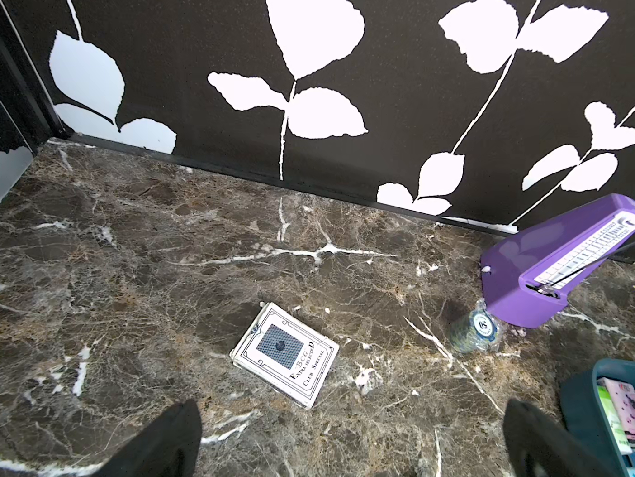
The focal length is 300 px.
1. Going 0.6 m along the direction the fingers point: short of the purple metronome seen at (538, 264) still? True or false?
false
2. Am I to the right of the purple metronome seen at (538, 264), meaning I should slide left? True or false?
false
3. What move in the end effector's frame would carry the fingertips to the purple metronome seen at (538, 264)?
right: 0.237 m, down: 0.114 m, forward: 0.281 m
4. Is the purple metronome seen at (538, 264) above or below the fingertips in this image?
above
